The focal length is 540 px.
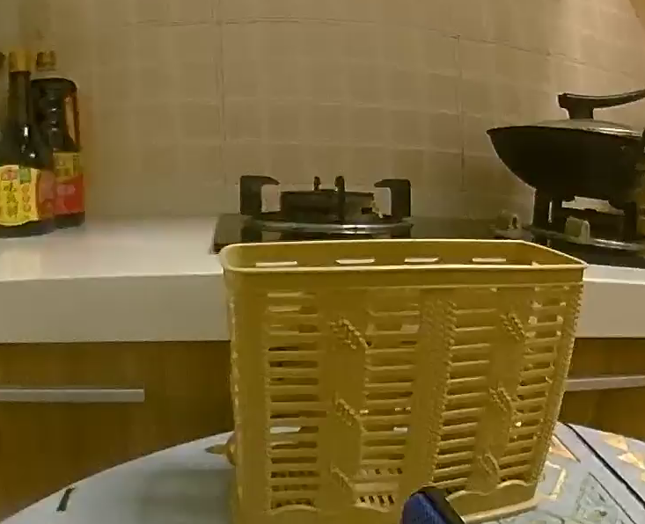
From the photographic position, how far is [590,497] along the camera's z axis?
295 mm

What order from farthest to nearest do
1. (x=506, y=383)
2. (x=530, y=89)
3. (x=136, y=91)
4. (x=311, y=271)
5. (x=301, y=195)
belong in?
1. (x=530, y=89)
2. (x=136, y=91)
3. (x=301, y=195)
4. (x=506, y=383)
5. (x=311, y=271)

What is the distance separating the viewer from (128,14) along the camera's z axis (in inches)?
34.36

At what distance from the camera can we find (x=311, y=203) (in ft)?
2.215

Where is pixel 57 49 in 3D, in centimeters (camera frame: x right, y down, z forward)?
(-45.3, -40.9, 85.5)

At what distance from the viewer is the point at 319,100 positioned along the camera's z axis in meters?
0.958

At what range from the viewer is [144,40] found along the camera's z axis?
34.87 inches

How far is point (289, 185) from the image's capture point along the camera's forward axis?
3.176 feet

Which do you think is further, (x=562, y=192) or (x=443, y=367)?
(x=562, y=192)

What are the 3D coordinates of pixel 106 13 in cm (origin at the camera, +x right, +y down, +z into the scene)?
(-36.1, -47.1, 86.4)

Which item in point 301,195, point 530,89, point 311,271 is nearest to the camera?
point 311,271

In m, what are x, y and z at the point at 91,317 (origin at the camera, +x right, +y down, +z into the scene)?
(-0.166, 0.038, 0.363)

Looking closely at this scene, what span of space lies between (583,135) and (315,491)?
2.023 feet

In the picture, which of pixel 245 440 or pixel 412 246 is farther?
pixel 412 246

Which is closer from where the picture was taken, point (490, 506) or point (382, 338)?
point (382, 338)

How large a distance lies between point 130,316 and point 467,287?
0.241 metres

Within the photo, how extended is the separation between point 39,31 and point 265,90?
433mm

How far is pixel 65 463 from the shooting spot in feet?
1.274

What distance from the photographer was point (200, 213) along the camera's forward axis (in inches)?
37.27

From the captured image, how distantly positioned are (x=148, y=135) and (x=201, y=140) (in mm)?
96

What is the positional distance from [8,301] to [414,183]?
0.795 metres

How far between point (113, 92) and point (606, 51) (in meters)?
1.050

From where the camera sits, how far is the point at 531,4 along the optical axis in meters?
1.003
